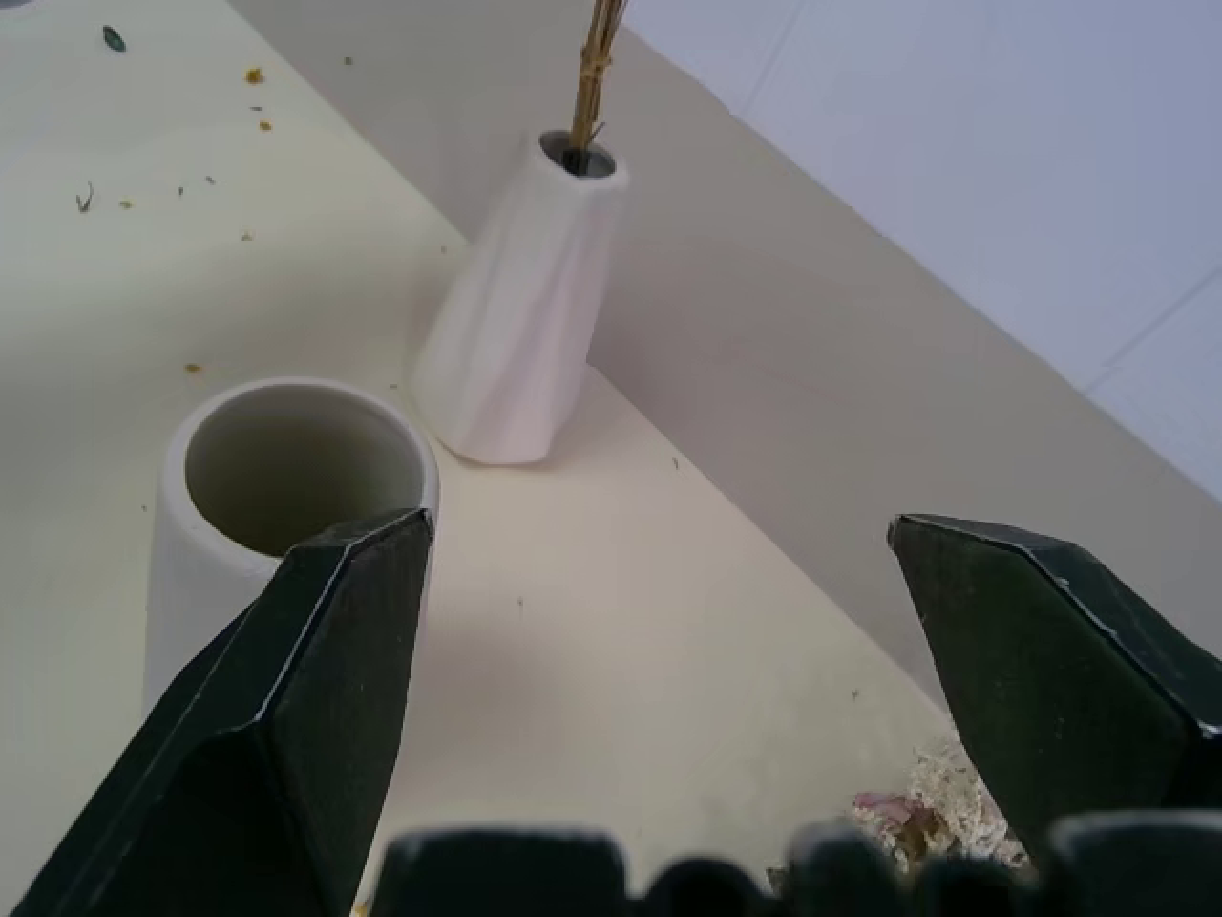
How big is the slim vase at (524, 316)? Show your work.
Real size ≈ 15.0 cm
Endpoints: (463, 456), (600, 147)
Apparent size = √((600 − 463)² + (456 − 147)²) = 338 px
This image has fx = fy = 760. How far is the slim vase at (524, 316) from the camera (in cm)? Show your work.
Distance from the camera = focal length × real size ÷ apparent size = 760 × 15.0 ÷ 338 = 33.7 cm
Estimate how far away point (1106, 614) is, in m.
0.066
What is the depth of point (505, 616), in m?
0.322
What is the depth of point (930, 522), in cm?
9.5
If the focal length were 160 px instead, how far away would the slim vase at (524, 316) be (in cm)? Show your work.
Distance from the camera = focal length × real size ÷ apparent size = 160 × 15.0 ÷ 338 = 7.1 cm
